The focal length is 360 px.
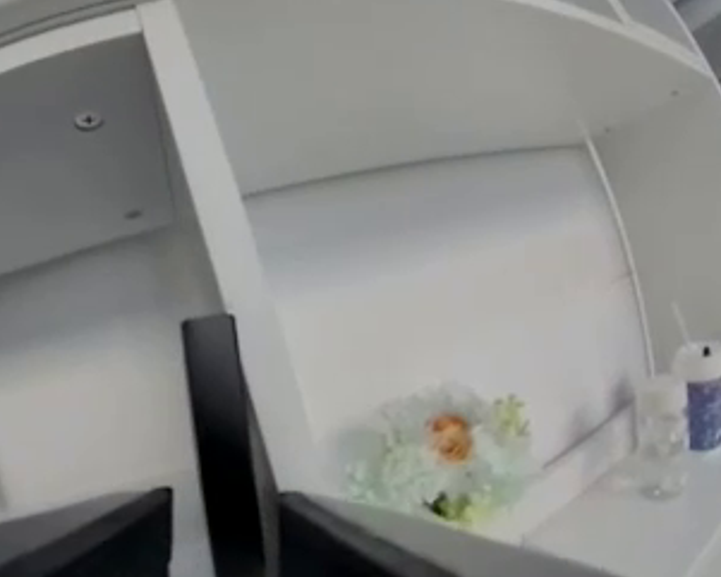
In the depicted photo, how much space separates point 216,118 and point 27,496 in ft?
1.266

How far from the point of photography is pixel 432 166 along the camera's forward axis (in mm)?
462

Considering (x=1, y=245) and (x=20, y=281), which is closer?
(x=1, y=245)

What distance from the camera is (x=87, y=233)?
23.7 cm

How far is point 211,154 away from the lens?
0.106 metres

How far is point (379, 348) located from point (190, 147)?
1.036 feet

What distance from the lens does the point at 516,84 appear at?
12.38 inches

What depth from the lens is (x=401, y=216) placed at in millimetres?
428

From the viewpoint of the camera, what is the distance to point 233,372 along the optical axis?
0.094m

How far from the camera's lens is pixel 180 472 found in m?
0.283

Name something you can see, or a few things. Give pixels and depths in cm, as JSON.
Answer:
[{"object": "divider panel", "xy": [197, 192], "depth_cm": 10.2}]

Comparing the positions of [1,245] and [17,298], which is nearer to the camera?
[1,245]

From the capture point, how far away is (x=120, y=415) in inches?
10.62

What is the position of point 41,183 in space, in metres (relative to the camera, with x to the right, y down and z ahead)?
(-0.175, -0.066, 0.148)

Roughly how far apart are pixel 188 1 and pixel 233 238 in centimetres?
10.7

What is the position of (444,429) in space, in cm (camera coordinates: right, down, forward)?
(6.7, 10.5, 27.6)

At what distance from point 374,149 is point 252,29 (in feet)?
0.731

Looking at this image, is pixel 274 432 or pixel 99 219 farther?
pixel 99 219
